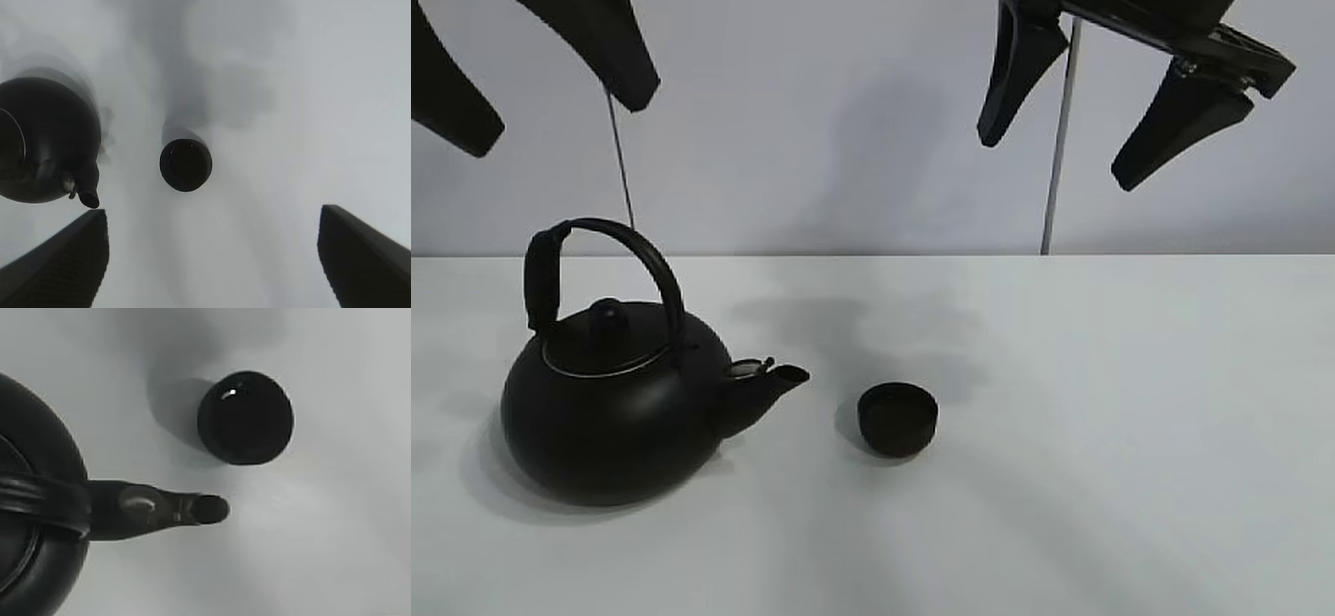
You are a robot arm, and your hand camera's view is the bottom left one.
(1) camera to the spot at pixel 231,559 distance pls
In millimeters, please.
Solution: approx. 380mm
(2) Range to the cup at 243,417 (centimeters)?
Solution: approx. 35.5cm
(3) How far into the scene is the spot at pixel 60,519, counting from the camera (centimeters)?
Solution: approx. 23.6cm
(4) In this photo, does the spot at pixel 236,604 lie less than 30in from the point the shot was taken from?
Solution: yes
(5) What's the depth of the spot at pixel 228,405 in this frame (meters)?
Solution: approx. 0.354m
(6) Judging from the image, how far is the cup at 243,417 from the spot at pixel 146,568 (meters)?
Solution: approx. 0.077m
